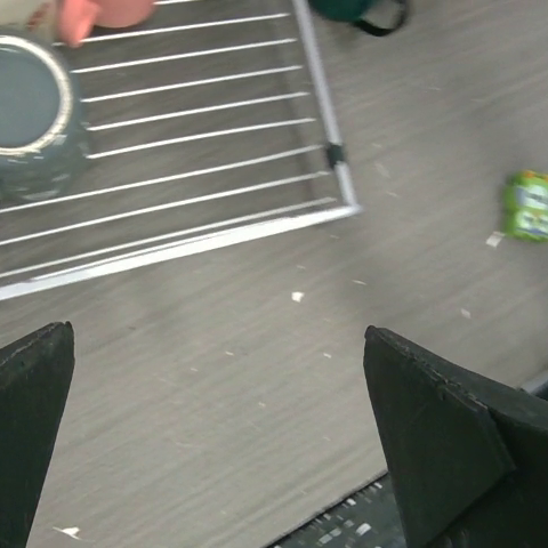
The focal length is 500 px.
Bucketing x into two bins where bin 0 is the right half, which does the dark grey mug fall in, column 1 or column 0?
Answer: column 1
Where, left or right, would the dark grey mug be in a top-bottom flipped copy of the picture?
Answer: left
